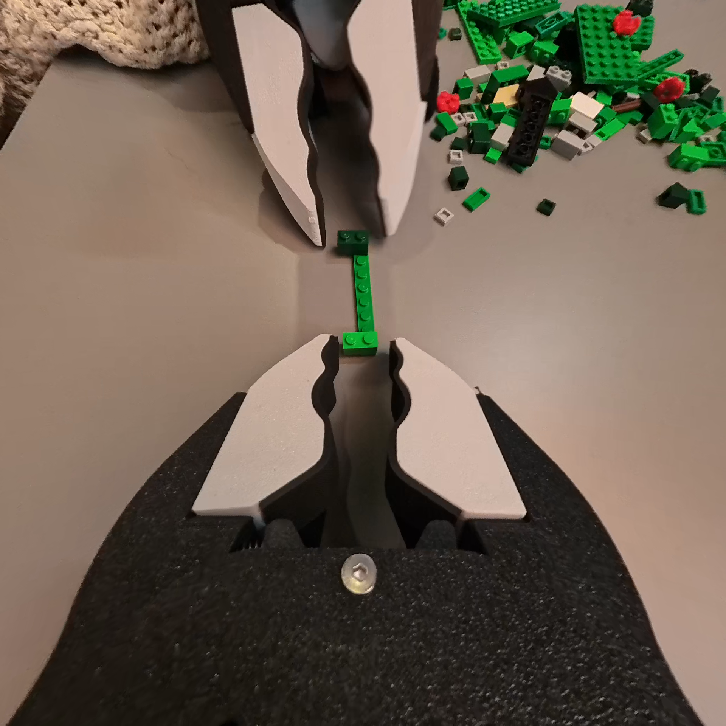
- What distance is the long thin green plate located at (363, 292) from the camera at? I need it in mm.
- The camera is 157 millimetres from the long thin green plate located at (363, 292).
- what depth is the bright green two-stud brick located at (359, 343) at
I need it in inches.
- Around 5.5 inches.
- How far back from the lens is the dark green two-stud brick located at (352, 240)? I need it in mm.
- It's about 156 millimetres away.
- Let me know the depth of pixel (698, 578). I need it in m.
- About 0.128 metres.
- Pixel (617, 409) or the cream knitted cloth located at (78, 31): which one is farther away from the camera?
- I think the cream knitted cloth located at (78, 31).
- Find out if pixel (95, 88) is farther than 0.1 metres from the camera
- yes
